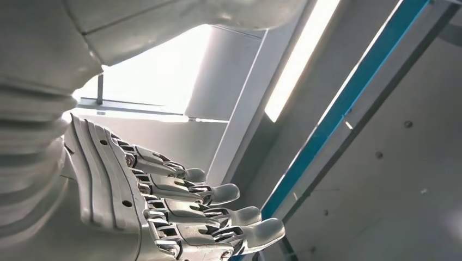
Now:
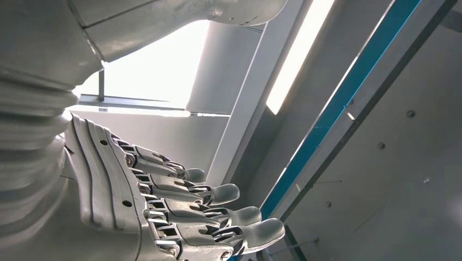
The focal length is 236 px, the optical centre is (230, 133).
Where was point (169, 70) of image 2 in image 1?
[169, 75]
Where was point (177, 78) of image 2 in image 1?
[176, 83]
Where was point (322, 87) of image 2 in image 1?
[321, 95]
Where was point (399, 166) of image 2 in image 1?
[396, 176]
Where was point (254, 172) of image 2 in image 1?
[251, 178]
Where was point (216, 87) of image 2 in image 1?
[215, 93]
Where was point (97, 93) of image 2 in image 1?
[95, 96]
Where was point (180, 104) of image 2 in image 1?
[179, 109]
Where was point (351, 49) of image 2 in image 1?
[349, 58]
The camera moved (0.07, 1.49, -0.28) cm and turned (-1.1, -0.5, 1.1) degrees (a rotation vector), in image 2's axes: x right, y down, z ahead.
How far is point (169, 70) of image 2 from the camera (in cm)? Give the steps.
Same point in image 1: (169, 75)
Lens distortion: small
Corrected for the turn = (169, 75) rotated by (1.1, 0.5, -1.1) degrees = (170, 71)
Disparity in x = 170 − 169 = 1 px, too small to triangulate
Depth ≈ 226.8 cm
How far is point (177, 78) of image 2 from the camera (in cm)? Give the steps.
Same point in image 1: (176, 83)
Lens distortion: small
Corrected for the turn = (176, 83) rotated by (1.1, 0.5, -1.1) degrees = (177, 79)
Disparity in y = 79 − 78 = 1 px, too small to triangulate
Depth ≈ 233.1 cm
